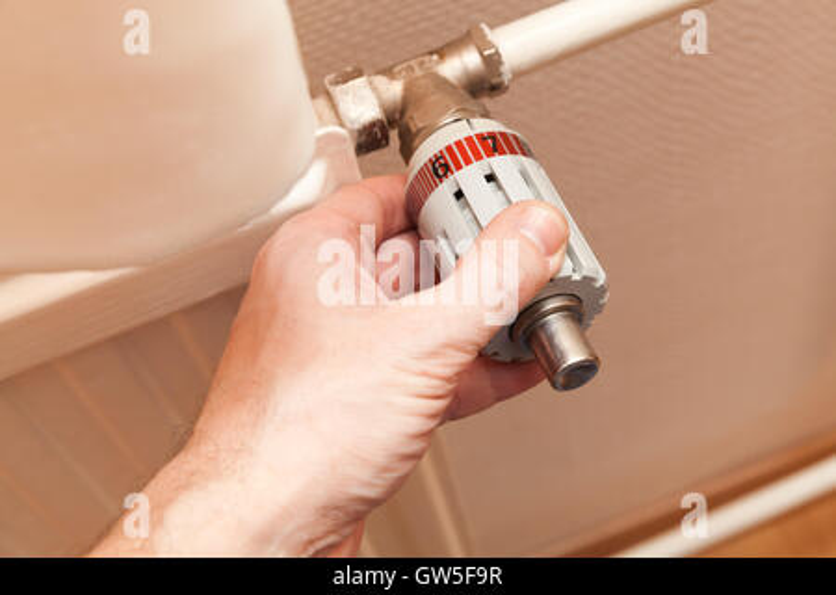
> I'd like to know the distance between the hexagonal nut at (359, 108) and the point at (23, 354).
My estimate is 15.5 cm.
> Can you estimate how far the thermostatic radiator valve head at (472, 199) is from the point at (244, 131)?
They're about 8.0 cm apart.
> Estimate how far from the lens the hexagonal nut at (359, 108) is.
It's 40.4 cm away.
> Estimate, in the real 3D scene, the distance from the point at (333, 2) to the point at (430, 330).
That's roughly 13.2 cm.
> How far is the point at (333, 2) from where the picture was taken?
Depth: 42.5 cm.
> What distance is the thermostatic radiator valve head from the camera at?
Maybe 37.7 cm.
